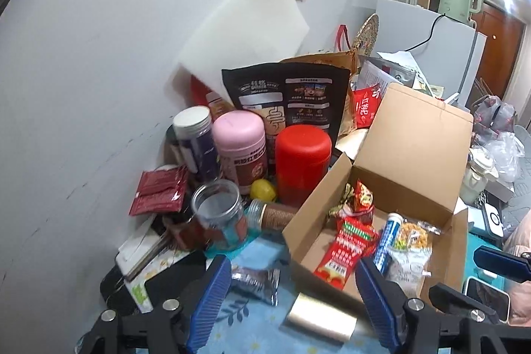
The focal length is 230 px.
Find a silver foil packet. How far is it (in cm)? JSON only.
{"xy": [254, 280], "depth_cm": 32.9}
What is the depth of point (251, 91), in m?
0.397
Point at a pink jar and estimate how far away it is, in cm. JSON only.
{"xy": [241, 147], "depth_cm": 39.7}
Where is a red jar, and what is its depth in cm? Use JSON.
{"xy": [302, 162], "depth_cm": 37.3}
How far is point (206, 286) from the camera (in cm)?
8.7
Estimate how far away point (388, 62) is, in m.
0.526
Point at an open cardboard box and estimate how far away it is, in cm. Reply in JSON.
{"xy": [411, 140], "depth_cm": 41.4}
